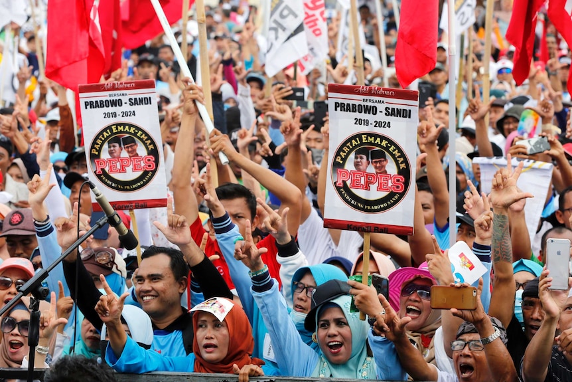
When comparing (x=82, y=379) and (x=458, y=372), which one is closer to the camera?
(x=82, y=379)

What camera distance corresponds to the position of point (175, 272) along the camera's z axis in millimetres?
10125

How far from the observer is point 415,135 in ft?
29.8

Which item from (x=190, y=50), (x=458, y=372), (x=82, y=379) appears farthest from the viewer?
(x=190, y=50)

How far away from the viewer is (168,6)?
1605 centimetres

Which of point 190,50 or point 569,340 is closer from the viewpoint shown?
point 569,340

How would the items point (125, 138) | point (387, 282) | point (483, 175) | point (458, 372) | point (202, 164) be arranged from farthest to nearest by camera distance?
point (202, 164) > point (483, 175) > point (125, 138) > point (387, 282) > point (458, 372)

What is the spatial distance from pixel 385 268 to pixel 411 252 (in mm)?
776

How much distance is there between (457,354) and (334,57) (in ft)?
54.9

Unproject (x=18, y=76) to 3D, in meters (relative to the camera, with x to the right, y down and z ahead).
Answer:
(-3.40, -1.46, 21.86)

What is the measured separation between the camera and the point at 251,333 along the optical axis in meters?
9.30

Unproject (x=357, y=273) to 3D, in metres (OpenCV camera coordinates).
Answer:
(0.43, 0.50, 10.41)

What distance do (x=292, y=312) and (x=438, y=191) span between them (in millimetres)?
2935

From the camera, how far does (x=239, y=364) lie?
29.1 ft

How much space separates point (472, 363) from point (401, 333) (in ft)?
1.62

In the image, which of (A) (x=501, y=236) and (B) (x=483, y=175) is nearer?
(A) (x=501, y=236)

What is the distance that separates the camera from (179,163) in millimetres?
11961

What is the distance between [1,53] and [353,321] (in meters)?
18.6

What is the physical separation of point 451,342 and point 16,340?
268 centimetres

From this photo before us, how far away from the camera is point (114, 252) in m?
11.4

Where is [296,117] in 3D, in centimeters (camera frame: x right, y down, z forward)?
(8, -55, 1297)

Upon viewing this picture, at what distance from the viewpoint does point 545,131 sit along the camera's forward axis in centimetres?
1619

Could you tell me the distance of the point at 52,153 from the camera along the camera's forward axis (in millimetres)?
20078
